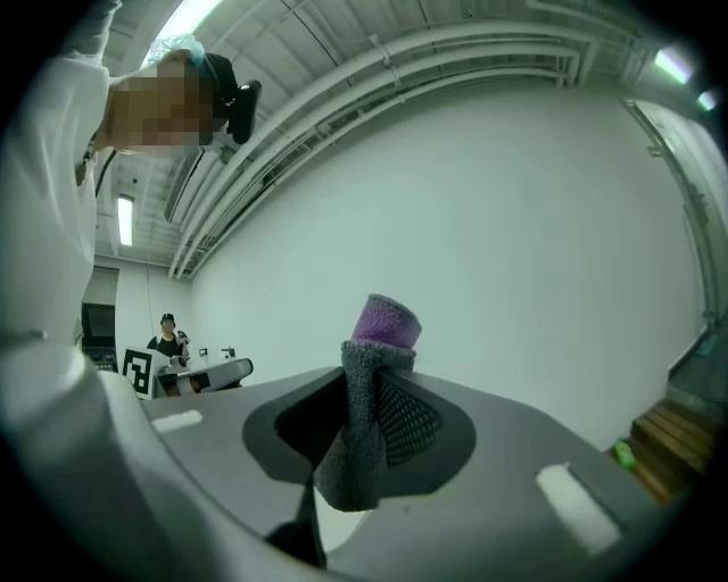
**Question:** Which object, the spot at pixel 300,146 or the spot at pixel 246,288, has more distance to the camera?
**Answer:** The spot at pixel 246,288, by depth.

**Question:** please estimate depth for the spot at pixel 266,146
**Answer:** 41.3 inches from the camera.

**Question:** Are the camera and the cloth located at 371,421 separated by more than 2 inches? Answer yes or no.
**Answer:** yes

